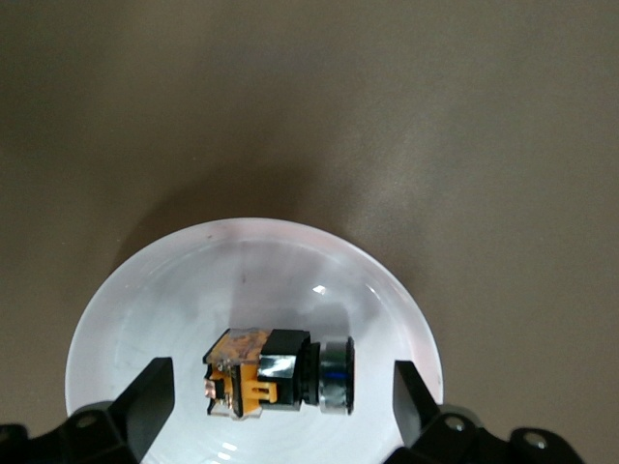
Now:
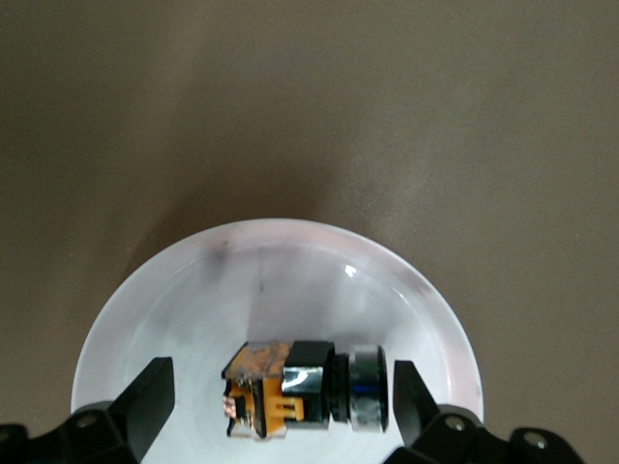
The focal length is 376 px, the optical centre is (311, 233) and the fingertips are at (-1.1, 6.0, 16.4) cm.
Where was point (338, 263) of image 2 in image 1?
[315, 259]
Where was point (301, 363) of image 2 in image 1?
[277, 352]
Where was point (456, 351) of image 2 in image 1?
[422, 344]
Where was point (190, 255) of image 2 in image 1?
[176, 248]
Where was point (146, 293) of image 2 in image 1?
[135, 282]
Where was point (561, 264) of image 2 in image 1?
[526, 265]
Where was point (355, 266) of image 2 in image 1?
[331, 263]
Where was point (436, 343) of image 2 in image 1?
[405, 336]
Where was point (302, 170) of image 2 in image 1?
[284, 170]
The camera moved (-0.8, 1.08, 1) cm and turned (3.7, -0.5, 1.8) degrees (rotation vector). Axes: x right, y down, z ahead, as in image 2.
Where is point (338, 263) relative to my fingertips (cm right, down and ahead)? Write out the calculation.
Same point in image 1: (315, 259)
Lens distortion: small
With the camera's turn undone = (315, 259) rotated by (-3.7, 0.5, -1.8) degrees = (320, 283)
Parallax in y = 283 - 263 = 20 px
Pixels from centre = 283 - 233 = 50 px
Depth = (focal length × move down - pixels from centre × move ahead) / parallax = (376 × 1.08 - 50 × 1) / 20 = (406.08 - 50) / 20 = 356.08 / 20 = 17.8 cm
Right of the camera = (x - centre x) × depth / focal length = (338 - 311) × 17.8 / 376 = 1.3 cm
Down from the camera = (y - centre y) × depth / focal length = (263 - 233) × 17.8 / 376 = 1.4 cm
Offset = (right, down, depth) - fingertips = (1.3, 1.4, 17.8) - (-1.1, 6.0, 16.4) = (2.4, -4.6, 1.4) cm
Between the fingers? no
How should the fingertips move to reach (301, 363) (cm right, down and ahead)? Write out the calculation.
Same point in image 1: (277, 352)
Lens distortion: small
With the camera's turn undone = (277, 352) rotated by (-3.7, 0.5, -1.8) degrees = (284, 380)
Parallax in x = 284 - 301 = -17 px
Pixels from centre = 284 - 311 = -27 px
Depth = (focal length × move right - pixels from centre × move ahead) / parallax = (376 × (-0.8) - (-27) × 1) / (-17) = (-300.8 - (-27)) / (-17) = -273.8 / (-17) = 16.1 cm
Right of the camera = (x - centre x) × depth / focal length = (301 - 311) × 16.1 / 376 = -0.4 cm
Down from the camera = (y - centre y) × depth / focal length = (363 - 233) × 16.1 / 376 = 5.6 cm
Offset = (right, down, depth) - fingertips = (-0.4, 5.6, 16.1) - (-1.1, 6.0, 16.4) = (0.7, -0.4, -0.3) cm
Between the fingers? yes
